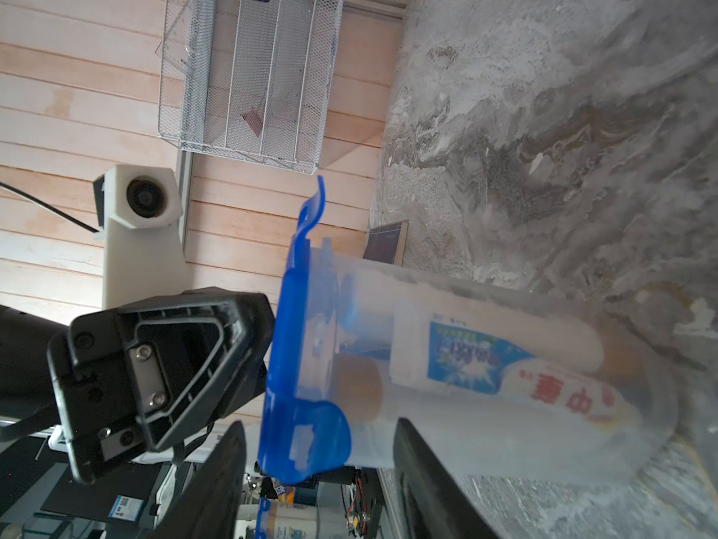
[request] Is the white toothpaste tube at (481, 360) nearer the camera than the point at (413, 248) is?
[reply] yep
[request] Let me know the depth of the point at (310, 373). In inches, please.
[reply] 3.7
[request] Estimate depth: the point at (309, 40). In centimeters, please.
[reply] 60.0
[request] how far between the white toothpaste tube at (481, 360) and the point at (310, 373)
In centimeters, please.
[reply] 5.8
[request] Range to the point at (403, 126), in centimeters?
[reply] 49.3
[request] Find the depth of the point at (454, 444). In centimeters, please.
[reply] 11.1
